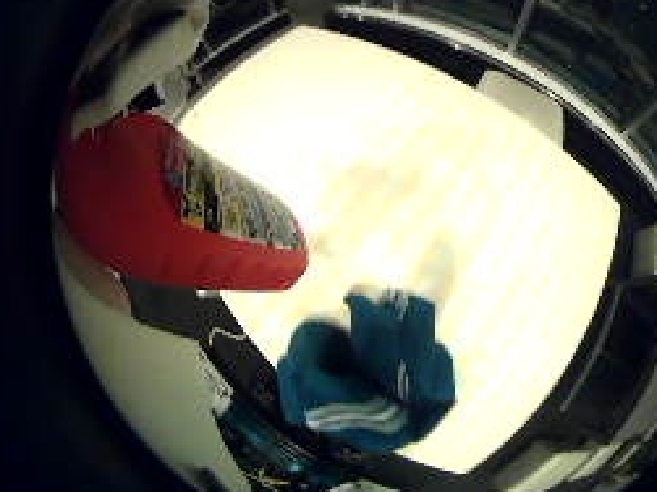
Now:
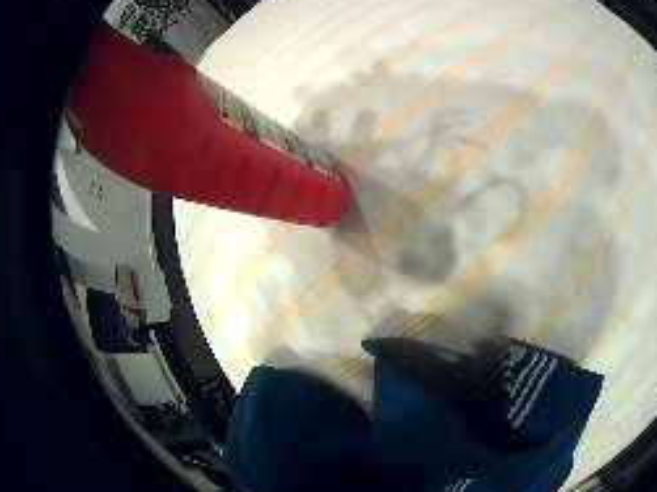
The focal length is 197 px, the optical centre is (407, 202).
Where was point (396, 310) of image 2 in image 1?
[354, 285]
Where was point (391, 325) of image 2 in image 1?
[353, 292]
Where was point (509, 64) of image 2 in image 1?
[392, 180]
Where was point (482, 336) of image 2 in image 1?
[385, 291]
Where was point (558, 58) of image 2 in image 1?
[420, 168]
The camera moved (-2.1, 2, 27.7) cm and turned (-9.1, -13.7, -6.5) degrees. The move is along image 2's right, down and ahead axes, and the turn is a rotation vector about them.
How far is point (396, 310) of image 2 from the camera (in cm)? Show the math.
In image 1: (354, 285)
Lens distortion: too large to triangulate
Estimated depth ≈ 13.0 cm
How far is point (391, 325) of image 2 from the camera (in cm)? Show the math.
In image 1: (353, 292)
Lens distortion: too large to triangulate
Estimated depth ≈ 12.7 cm
